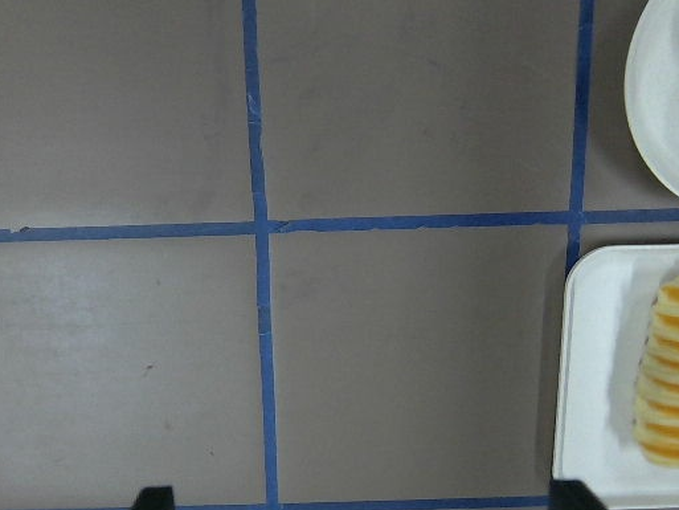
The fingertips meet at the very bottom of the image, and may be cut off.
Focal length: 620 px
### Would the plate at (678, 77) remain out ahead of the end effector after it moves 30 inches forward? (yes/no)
no

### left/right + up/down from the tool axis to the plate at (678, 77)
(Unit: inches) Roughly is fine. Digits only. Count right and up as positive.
+10, +7

